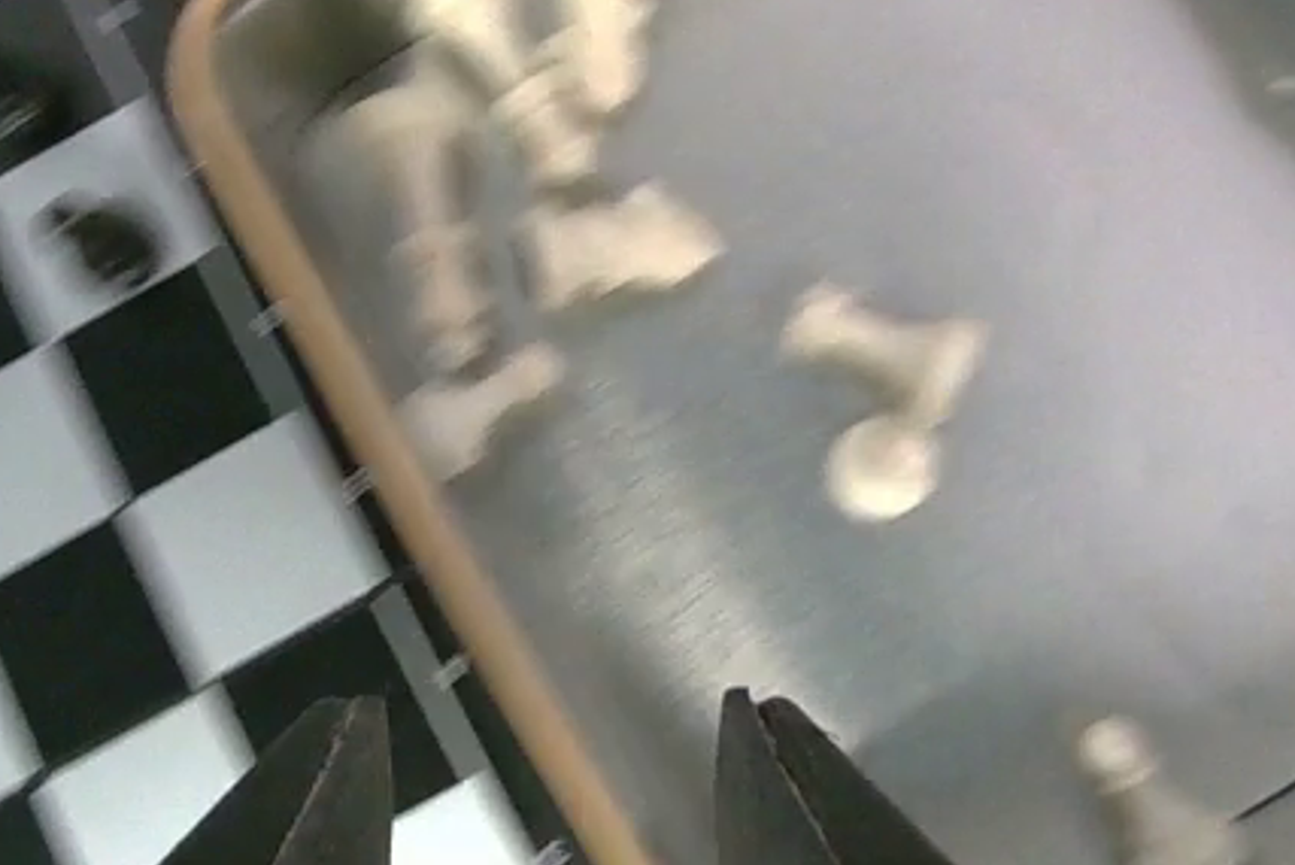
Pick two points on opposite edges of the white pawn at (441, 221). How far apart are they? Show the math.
True span ≈ 4.5 cm
Opposite edges: (392, 89), (488, 345)
Apparent span = √((488 - 392)² + (345 - 89)²) = 273 px
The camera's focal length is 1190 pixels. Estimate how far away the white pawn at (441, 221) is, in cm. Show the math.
Distance from the camera = focal length × true span / apparent span = 1190 × 4.5 / 273 = 19.6 cm
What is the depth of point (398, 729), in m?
0.185
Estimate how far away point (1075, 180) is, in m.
0.199
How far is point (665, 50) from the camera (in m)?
0.210
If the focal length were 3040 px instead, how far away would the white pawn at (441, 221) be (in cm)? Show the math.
Distance from the camera = focal length × true span / apparent span = 3040 × 4.5 / 273 = 50.1 cm
